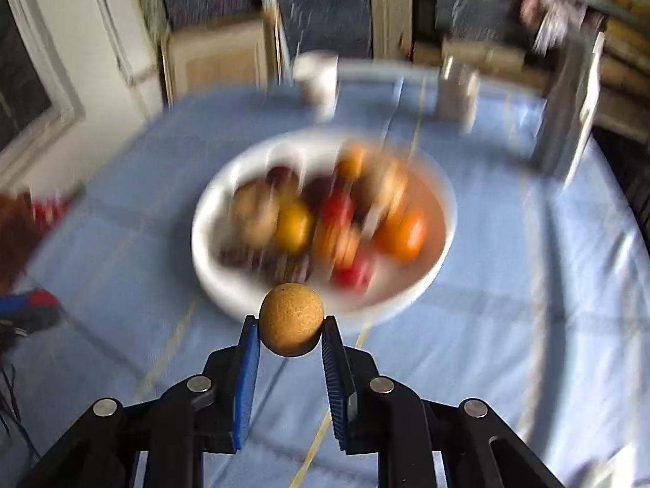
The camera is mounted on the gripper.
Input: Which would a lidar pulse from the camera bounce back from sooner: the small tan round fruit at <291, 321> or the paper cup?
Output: The small tan round fruit.
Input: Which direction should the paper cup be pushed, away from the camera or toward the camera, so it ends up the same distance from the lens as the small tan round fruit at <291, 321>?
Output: Toward the camera.
